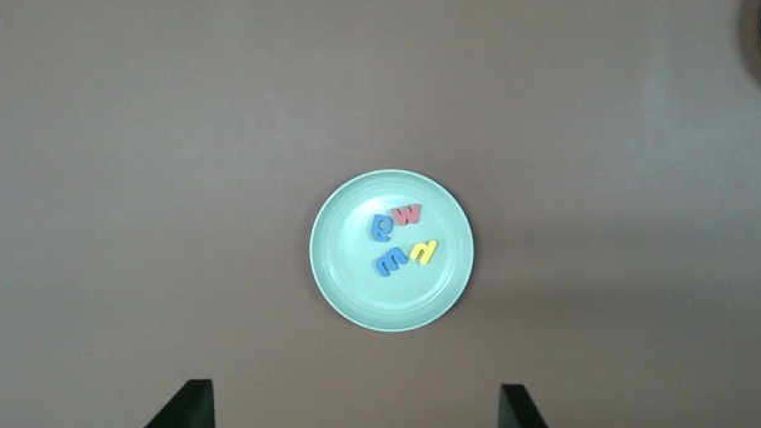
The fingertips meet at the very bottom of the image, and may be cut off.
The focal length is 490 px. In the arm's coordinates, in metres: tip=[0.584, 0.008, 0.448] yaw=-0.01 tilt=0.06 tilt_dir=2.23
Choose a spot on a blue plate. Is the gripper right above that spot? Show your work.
Blue plate: pixel (391, 244)
Where the gripper would land: (393, 258)
Offset right in the image ≈ -0.003 m
Offset up in the image ≈ 0.017 m
Image right, in the arm's axes = (cos(yaw), sin(yaw)) = (cos(-0.01), sin(-0.01)) = (1.000, -0.010)
Image up, in the arm's axes = (-sin(yaw), cos(yaw)) = (0.010, 1.000)
Move = offset right · image right + offset up · image up = -0.003 · (1.000, -0.010) + 0.017 · (0.010, 1.000) = (-0.003, 0.017) m
Target = tip + move = (0.584, 0.008) + (-0.003, 0.017) = (0.581, 0.025) m
Length of the move = √((-0.003)² + 0.017²) = 0.017 m
Lined up (within 0.02 m)? 0.017 < 0.02, so yes
